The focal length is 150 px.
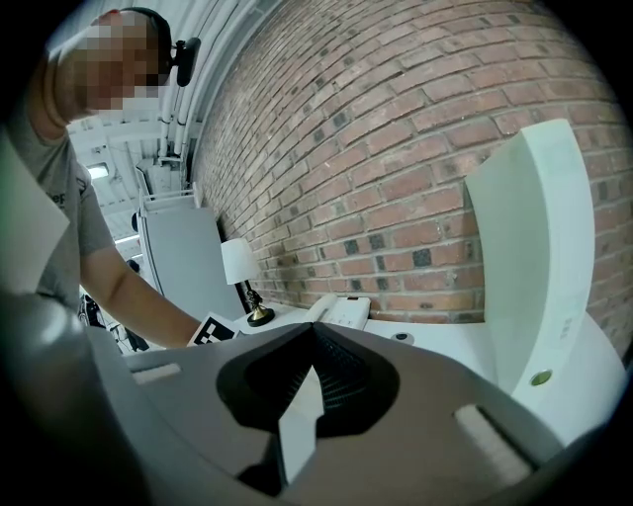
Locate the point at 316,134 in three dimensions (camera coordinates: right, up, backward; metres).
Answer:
(-0.004, 0.359, -0.393)

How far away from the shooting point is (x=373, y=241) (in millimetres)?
382

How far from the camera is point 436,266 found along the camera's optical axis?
29.2 centimetres

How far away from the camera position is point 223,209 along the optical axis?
102.8 cm

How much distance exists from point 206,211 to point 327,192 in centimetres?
102.3

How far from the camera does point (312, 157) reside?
42.7cm

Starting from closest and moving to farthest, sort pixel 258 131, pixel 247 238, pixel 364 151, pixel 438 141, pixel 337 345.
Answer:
pixel 337 345 < pixel 438 141 < pixel 364 151 < pixel 258 131 < pixel 247 238

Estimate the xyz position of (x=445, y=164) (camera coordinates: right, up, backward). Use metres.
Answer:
(0.265, 0.180, -0.227)

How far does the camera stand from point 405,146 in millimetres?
266

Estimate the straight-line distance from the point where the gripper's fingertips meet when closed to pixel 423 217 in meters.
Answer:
0.33

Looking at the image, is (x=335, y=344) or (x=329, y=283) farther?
(x=329, y=283)

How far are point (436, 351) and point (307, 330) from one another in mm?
319

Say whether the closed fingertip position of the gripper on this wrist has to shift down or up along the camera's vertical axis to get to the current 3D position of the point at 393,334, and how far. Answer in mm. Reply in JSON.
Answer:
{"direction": "down", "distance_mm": 160}

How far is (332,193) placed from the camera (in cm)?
41.9

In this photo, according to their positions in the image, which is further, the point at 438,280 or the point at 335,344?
the point at 438,280

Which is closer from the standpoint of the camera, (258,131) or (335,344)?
(335,344)

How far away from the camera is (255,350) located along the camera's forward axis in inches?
2.47

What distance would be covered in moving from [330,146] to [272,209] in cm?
35.4

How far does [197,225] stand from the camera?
892 mm

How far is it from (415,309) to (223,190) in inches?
50.67

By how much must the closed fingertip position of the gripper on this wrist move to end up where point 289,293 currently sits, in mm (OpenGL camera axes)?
(-129, -151, -598)

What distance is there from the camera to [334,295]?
49.6 centimetres

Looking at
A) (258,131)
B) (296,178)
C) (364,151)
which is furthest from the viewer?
(258,131)

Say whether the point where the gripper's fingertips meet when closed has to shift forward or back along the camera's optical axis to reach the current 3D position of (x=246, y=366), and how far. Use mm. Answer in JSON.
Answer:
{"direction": "back", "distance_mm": 57}

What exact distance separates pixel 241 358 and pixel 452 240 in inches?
15.42

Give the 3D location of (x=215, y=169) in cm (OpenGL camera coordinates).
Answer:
(-83.1, 66.6, -98.9)

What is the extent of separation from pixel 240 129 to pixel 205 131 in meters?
0.99
